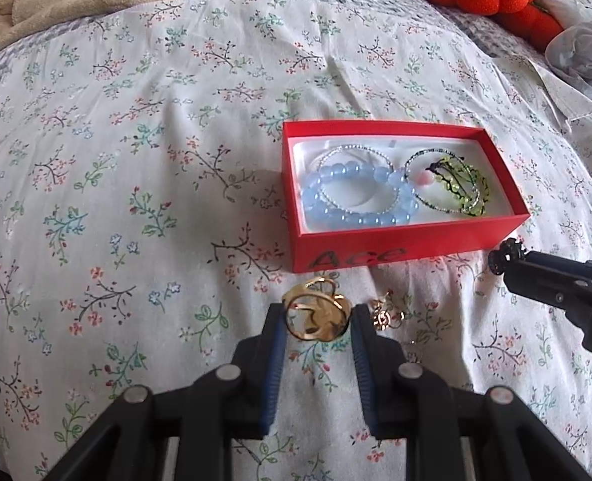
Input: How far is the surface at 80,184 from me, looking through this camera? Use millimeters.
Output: 218
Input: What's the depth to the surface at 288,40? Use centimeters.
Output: 34
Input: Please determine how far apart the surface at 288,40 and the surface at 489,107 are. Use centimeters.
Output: 31
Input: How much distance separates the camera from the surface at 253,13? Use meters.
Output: 0.33
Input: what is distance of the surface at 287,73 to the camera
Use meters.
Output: 0.34
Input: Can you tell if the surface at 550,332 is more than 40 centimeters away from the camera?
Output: No.
